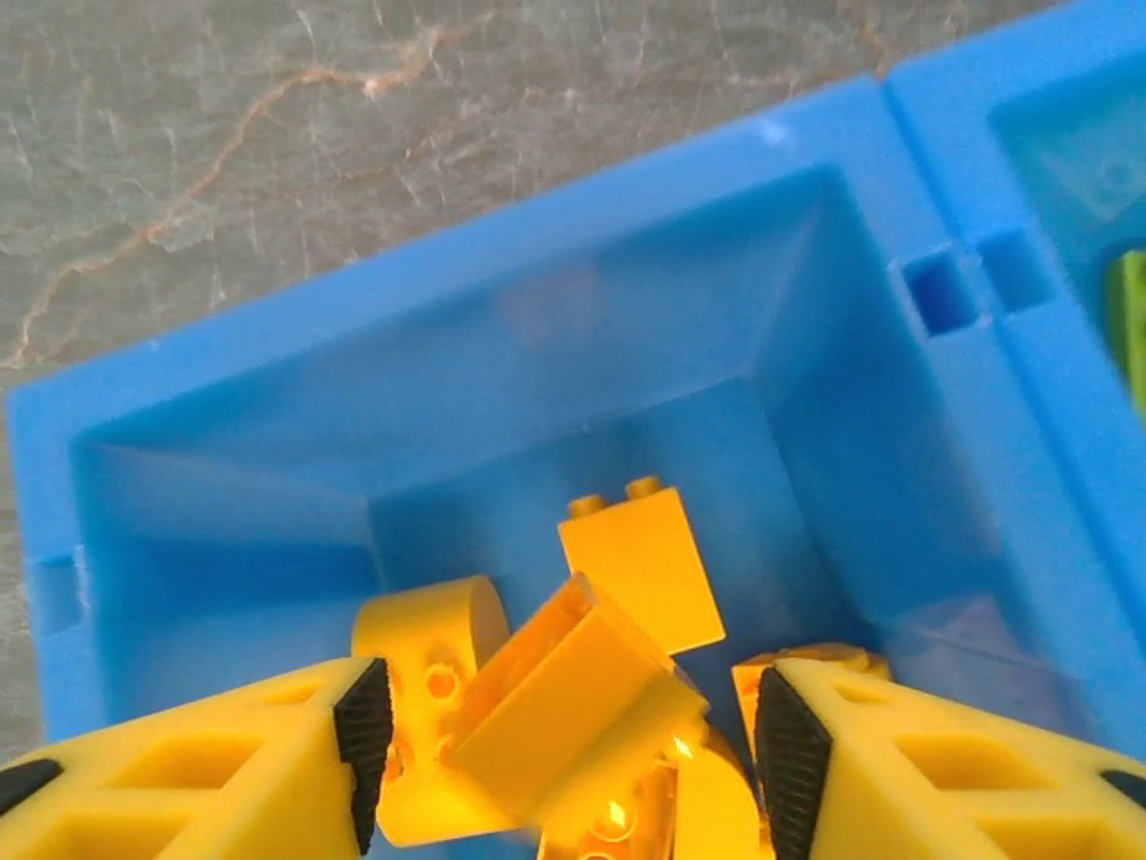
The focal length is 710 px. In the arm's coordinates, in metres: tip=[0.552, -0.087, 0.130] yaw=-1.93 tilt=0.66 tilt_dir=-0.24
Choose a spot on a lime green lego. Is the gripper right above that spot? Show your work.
Lime green lego: at (1128, 273)
Going straight down, the gripper lands at: (615, 632)
Gap right in the picture ≈ 0.143 m
Gap up in the picture ≈ 0.093 m
Picture right, in the arm's axes = (cos(yaw), sin(yaw)) = (cos(-1.93), sin(-1.93)) = (-0.352, -0.936)
Picture up, in the arm's axes = (-sin(yaw), cos(yaw)) = (0.936, -0.352)
Move = gap right × picture right + gap up × picture up = 0.143 × (-0.352, -0.936) + 0.093 × (0.936, -0.352) = (0.037, -0.167) m
New position = tip + move = (0.552, -0.087) + (0.037, -0.167) = (0.589, -0.254) m
Length of the move = √(0.037² + (-0.167)²) = 0.171 m
Lined up (within 0.02 m)? 0.171 ≥ 0.02, so no
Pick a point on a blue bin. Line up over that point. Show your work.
Blue bin: at (745, 318)
Going straight down, the gripper lands at: (615, 632)
Gap right in the picture ≈ 0.034 m
Gap up in the picture ≈ 0.071 m
Picture right, in the arm's axes = (cos(yaw), sin(yaw)) = (cos(-1.93), sin(-1.93)) = (-0.352, -0.936)
Picture up, in the arm's axes = (-sin(yaw), cos(yaw)) = (0.936, -0.352)
Move = gap right × picture right + gap up × picture up = 0.034 × (-0.352, -0.936) + 0.071 × (0.936, -0.352) = (0.054, -0.057) m
New position = tip + move = (0.552, -0.087) + (0.054, -0.057) = (0.606, -0.144) m
Length of the move = √(0.054² + (-0.057)²) = 0.079 m
Lined up before moving (within 0.02 m)? 0.079 ≥ 0.02, so no
